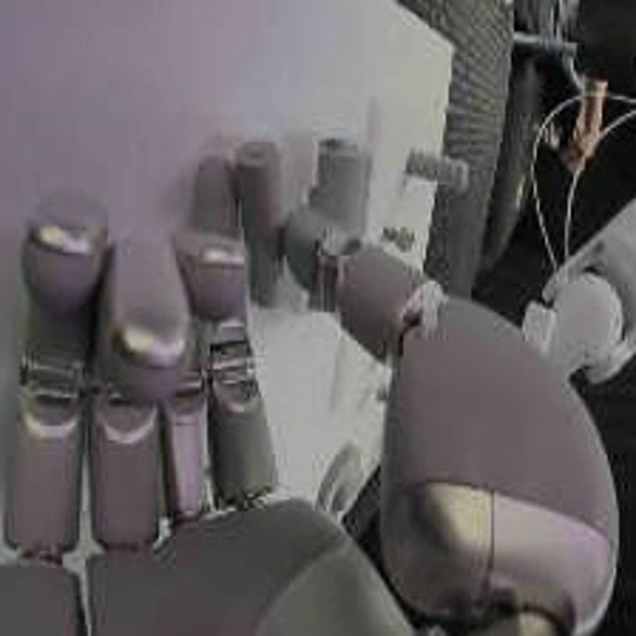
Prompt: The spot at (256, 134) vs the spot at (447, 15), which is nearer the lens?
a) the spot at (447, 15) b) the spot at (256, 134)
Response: b)

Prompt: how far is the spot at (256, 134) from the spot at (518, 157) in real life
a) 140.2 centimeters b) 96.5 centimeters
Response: a)

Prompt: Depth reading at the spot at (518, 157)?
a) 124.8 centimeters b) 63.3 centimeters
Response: a)

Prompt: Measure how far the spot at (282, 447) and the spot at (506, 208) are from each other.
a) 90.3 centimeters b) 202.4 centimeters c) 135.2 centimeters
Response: c)

